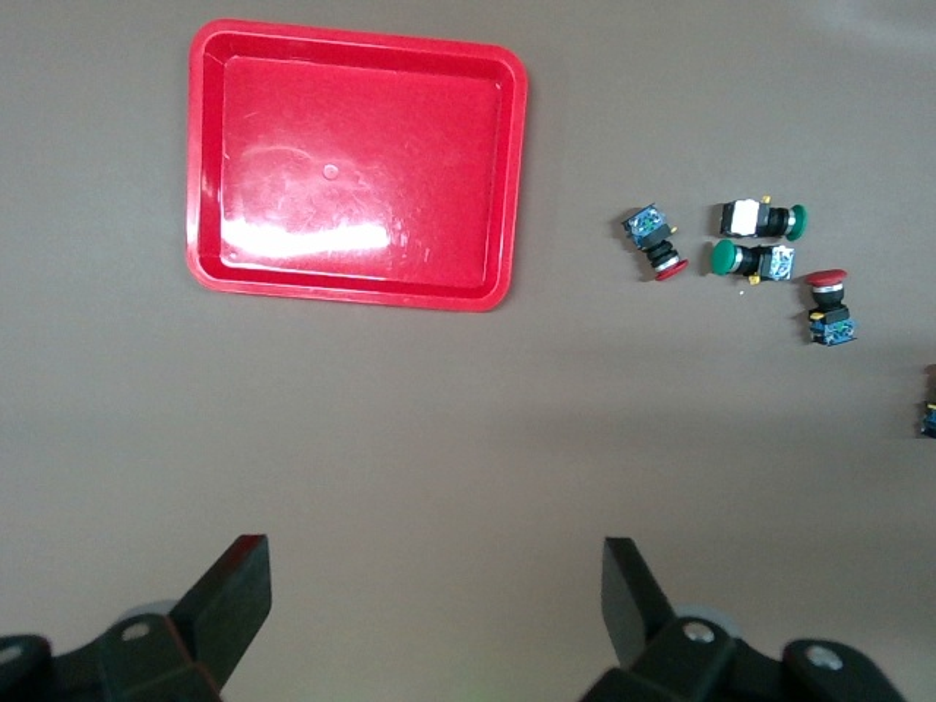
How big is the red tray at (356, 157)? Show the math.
Physical span ≈ 33.0 cm
Edge pixels: (189, 152), (517, 180)
Span in pixels = √((517 - 189)² + (180 - 152)²) = 329 px
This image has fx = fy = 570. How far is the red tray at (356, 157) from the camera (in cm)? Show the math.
Distance = focal length · physical span / span in pixels = 570 · 33.0 / 329 = 57.2 cm
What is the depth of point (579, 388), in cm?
64.1
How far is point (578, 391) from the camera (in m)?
0.641
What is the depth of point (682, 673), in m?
0.093
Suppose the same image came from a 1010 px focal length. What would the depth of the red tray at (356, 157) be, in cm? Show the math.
Distance = focal length · physical span / span in pixels = 1010 · 33.0 / 329 = 101.3 cm
